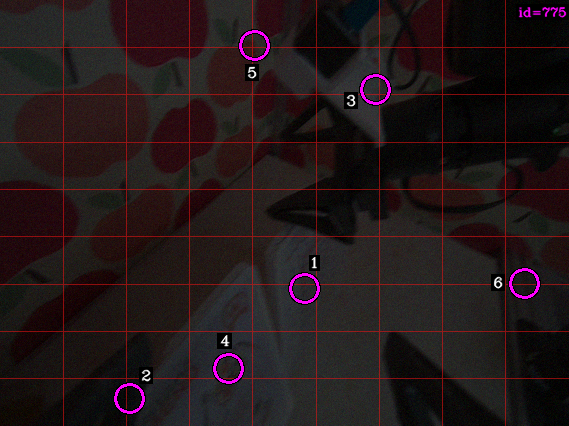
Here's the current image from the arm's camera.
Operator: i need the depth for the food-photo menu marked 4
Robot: 20.4cm or so.
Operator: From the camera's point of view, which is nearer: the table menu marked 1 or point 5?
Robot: That would be the table menu marked 1.
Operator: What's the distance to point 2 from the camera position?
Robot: Maybe 7.9cm.
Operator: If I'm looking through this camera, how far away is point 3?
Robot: Maybe 15.4cm.
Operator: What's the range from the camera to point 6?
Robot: 62.5cm from the camera.
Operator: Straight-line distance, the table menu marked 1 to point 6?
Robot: About 64.0cm apart.
